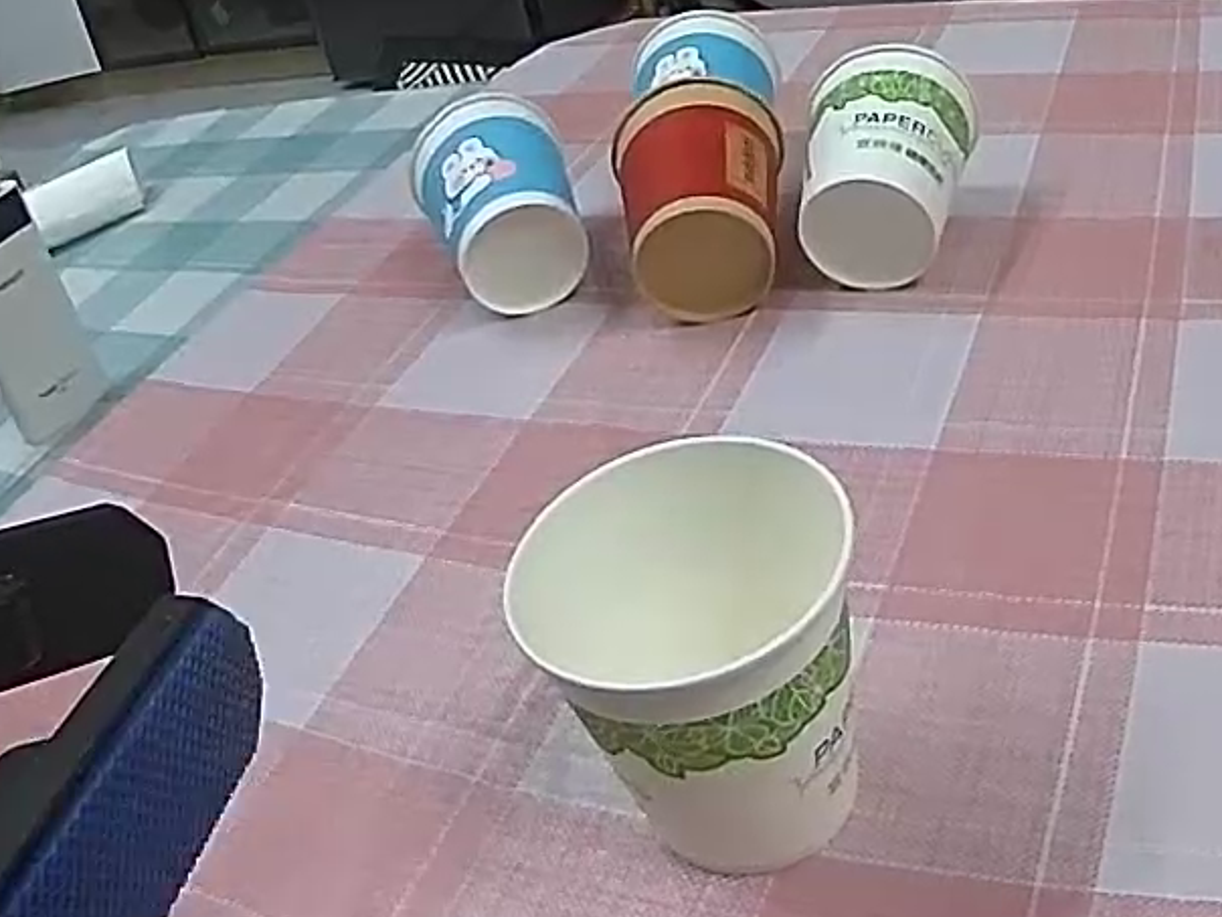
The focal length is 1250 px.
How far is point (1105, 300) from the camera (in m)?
0.454
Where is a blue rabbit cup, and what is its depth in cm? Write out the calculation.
Position in the image: (500, 199)
Endpoints: (437, 237), (567, 172)
Size in pixels = sqrt((567 - 437)^2 + (237 - 172)^2) = 145 px
True size: about 6.2 cm
Depth = focal length * true size / size in pixels = 1250 * 6.2 / 145 = 53.4 cm
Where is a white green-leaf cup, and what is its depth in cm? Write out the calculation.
Position in the image: (885, 169)
Endpoints: (806, 160), (961, 175)
Size in pixels = sqrt((961 - 806)^2 + (175 - 160)^2) = 156 px
True size: about 6.1 cm
Depth = focal length * true size / size in pixels = 1250 * 6.1 / 156 = 48.9 cm
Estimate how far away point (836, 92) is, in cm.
51.4
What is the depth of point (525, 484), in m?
0.426
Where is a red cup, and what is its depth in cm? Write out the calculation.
Position in the image: (696, 199)
Endpoints: (624, 201), (775, 201)
Size in pixels = 775 - 624 = 151 px
True size: about 6.0 cm
Depth = focal length * true size / size in pixels = 1250 * 6.0 / 151 = 49.7 cm
